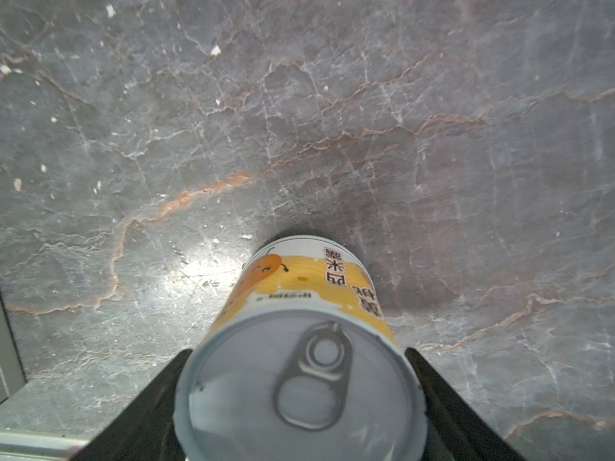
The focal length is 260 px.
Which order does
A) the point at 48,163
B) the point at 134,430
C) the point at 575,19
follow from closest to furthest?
the point at 134,430, the point at 575,19, the point at 48,163

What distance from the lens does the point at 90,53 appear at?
0.388 ft

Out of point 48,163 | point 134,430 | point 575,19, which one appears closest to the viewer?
point 134,430

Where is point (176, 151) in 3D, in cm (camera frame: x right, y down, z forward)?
(-6.7, -3.7, 12.7)

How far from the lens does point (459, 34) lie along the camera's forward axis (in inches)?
4.33

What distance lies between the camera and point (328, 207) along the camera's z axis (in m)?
0.13

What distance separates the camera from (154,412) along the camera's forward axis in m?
0.07

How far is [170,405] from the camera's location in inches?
3.14

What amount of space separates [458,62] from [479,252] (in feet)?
0.27

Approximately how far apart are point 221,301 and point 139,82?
112 mm

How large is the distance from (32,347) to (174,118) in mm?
166

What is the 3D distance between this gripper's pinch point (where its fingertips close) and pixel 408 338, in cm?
7.6

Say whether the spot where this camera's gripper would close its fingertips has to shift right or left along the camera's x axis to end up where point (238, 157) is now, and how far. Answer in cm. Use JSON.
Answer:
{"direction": "left", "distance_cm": 3.0}

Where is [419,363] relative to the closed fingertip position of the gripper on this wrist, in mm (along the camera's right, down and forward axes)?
(42, -5, -7)

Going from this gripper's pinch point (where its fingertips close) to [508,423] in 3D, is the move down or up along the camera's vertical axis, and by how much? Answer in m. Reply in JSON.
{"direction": "down", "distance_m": 0.051}

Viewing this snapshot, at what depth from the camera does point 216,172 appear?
12.9 cm

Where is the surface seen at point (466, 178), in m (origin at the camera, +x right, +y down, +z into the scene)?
(0.075, -0.023, 0.124)

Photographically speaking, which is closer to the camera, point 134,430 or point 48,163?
point 134,430

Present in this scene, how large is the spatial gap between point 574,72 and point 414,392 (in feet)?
0.46

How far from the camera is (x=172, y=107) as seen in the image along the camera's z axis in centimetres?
12.2

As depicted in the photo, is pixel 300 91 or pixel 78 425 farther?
pixel 78 425

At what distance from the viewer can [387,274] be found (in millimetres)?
136

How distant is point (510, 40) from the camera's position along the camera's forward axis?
0.360 ft

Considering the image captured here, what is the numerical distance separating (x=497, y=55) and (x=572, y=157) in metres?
0.06

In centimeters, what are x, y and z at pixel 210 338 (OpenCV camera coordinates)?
(-2.6, 2.7, 7.0)

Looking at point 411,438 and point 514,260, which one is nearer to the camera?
point 411,438

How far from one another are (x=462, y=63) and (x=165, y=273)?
0.576ft
